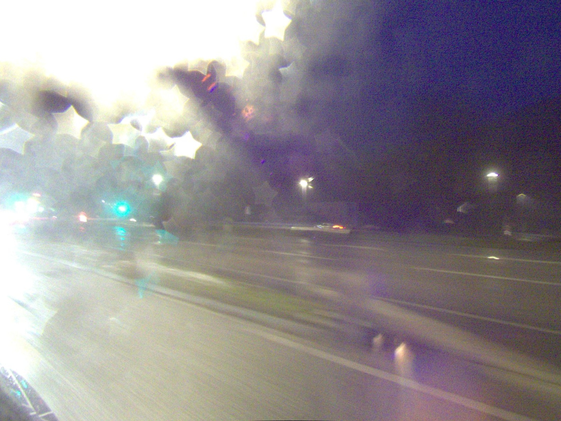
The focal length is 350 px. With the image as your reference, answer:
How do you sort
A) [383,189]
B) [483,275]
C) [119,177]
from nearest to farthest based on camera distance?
[483,275] → [119,177] → [383,189]

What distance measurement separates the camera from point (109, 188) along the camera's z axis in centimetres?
1000

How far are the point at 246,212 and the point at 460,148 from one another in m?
57.3

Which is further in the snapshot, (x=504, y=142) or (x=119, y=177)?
(x=504, y=142)

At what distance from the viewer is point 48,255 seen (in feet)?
39.1

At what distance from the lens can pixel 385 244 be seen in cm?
1617

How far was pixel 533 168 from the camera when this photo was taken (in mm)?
17890

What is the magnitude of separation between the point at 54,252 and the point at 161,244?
189 inches

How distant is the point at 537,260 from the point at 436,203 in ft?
42.4

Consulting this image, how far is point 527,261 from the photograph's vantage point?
9729 mm

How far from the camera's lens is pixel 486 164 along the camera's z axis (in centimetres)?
2099

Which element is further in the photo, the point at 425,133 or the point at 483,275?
the point at 425,133

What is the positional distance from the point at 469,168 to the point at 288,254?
13620 millimetres

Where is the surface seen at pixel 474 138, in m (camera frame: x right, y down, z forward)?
(11.15, -4.03, 19.66)

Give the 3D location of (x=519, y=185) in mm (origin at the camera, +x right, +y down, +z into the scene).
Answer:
(12563, -1282, 17870)

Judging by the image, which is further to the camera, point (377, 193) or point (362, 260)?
point (377, 193)

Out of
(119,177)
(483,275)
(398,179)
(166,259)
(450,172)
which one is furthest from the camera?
(398,179)

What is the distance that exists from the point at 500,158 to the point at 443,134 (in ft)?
12.2

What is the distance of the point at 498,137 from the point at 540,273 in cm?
1300

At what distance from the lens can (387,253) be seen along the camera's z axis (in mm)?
12222

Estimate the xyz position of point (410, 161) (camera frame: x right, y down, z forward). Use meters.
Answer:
(7.73, -2.82, 20.55)

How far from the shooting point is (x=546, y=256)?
10.5 m

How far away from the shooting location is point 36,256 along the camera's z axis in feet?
40.0
